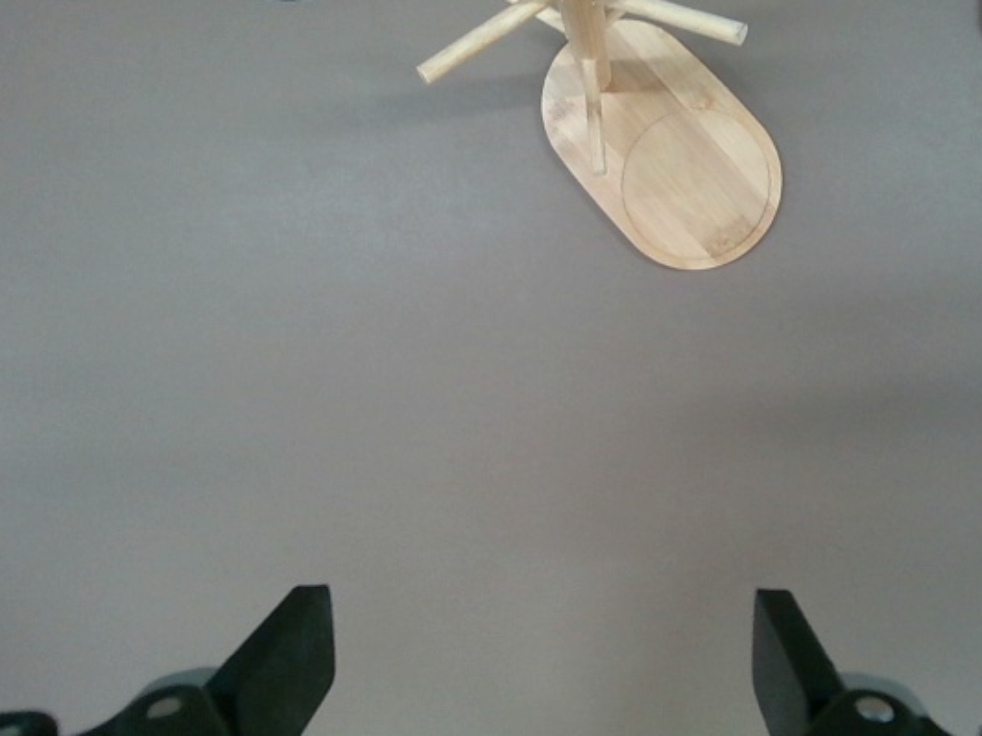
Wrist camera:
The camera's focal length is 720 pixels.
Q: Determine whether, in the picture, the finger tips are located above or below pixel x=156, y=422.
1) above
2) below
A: 2
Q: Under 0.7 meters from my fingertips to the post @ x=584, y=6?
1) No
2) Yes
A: 2
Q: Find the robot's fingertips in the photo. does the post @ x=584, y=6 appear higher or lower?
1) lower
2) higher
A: 2
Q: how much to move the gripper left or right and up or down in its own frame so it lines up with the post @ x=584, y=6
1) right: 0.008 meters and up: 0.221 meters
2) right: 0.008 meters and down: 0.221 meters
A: 1
